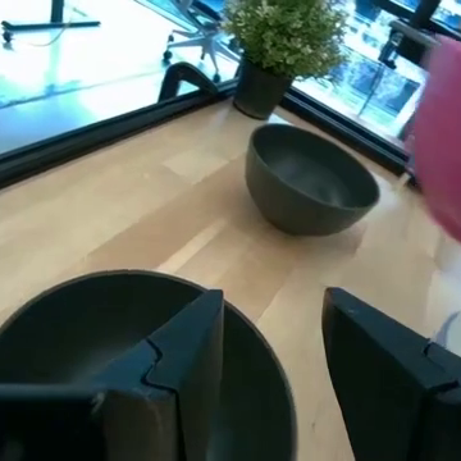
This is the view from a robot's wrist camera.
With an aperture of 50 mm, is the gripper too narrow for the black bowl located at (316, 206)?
yes
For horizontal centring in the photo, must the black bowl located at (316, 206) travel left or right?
left
